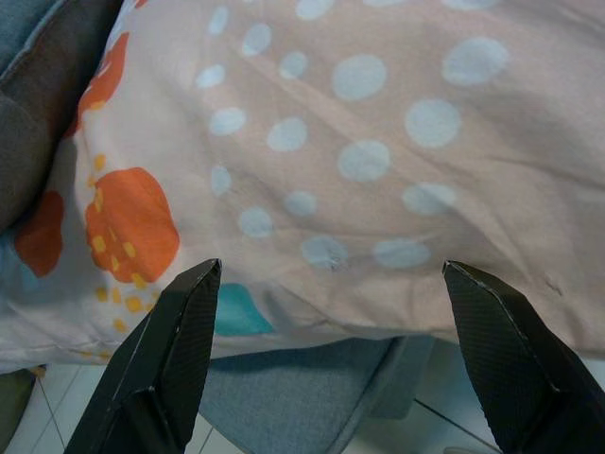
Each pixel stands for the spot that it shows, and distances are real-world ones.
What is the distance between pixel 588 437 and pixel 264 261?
0.365 feet

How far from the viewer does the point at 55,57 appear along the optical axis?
247 millimetres

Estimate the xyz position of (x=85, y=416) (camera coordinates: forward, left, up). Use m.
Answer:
(0.063, 0.036, -0.032)

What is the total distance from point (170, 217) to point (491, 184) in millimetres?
136

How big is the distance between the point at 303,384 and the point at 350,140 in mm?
204

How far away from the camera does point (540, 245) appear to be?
0.343ft

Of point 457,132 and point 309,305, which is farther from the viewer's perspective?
point 309,305

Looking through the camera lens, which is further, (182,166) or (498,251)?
(182,166)

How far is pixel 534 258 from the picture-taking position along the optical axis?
0.106m

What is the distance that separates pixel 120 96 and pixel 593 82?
0.208 meters

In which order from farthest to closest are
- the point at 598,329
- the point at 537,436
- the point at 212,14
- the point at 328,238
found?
1. the point at 212,14
2. the point at 328,238
3. the point at 598,329
4. the point at 537,436

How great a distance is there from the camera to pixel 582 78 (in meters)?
0.093

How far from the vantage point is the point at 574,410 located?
0.217 ft

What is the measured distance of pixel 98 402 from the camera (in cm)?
6.5

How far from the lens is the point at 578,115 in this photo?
0.306 feet

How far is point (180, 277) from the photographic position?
0.098 meters

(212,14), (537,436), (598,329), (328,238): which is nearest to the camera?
(537,436)

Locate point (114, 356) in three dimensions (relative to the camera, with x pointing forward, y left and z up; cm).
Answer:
(7.3, 3.6, -2.6)

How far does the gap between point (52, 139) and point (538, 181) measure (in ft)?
0.887

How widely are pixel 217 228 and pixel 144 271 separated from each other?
0.057 metres

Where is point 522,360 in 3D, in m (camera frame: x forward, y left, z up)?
(0.075, -0.044, -0.028)

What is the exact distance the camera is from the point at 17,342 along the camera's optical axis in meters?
0.288
